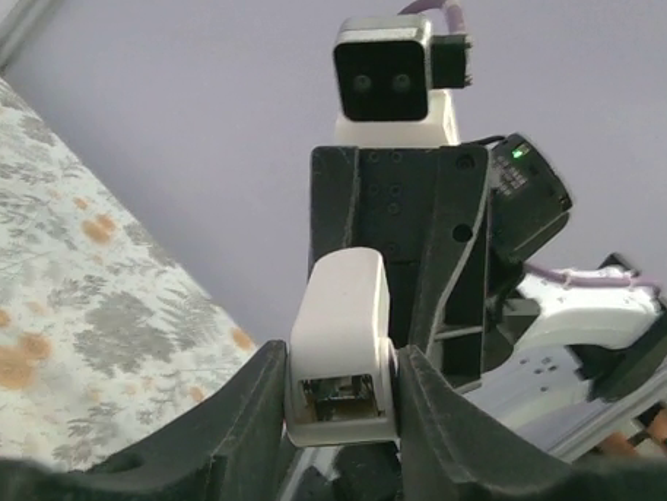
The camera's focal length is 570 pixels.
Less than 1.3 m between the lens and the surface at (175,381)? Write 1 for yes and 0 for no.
1
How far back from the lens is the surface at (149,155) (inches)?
around 34.8 in
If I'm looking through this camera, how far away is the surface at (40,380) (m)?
around 0.486 m
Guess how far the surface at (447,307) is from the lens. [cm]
around 23.8 cm
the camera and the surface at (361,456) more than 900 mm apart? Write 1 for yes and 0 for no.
0
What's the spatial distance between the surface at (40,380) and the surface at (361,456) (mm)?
around 299 mm
